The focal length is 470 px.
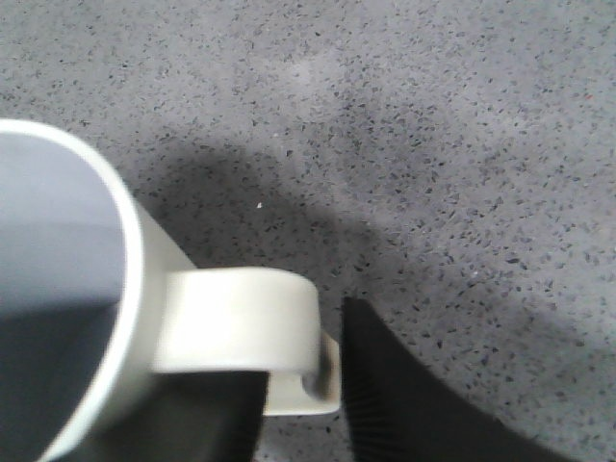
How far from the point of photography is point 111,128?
0.769 ft

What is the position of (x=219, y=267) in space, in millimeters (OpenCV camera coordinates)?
(-35, 20, 196)

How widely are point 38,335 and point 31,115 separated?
131mm

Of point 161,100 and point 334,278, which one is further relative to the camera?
point 161,100

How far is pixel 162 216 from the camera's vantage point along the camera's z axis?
20.9 cm

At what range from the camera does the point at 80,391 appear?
0.17m

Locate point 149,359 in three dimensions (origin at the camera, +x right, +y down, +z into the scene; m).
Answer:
(-0.028, 0.025, 0.085)

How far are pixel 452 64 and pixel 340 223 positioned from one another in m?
0.10

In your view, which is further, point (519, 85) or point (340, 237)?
point (519, 85)

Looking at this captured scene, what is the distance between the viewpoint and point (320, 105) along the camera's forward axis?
226 mm

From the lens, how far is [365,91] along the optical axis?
0.23 m

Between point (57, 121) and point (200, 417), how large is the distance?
219 millimetres

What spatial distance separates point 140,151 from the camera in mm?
226

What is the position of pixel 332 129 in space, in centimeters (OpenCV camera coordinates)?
(1.3, -4.2, 21.9)

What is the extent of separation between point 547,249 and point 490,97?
0.249 ft

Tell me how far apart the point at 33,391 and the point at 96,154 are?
0.327ft

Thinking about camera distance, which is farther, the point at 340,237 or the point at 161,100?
the point at 161,100

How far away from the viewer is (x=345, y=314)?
10.6 cm

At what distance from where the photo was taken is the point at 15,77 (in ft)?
0.84

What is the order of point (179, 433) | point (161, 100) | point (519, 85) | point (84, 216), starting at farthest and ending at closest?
point (161, 100)
point (519, 85)
point (84, 216)
point (179, 433)

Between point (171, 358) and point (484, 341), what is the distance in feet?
0.40

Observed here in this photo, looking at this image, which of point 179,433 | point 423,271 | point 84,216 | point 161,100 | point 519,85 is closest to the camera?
point 179,433

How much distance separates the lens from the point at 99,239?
0.14 metres
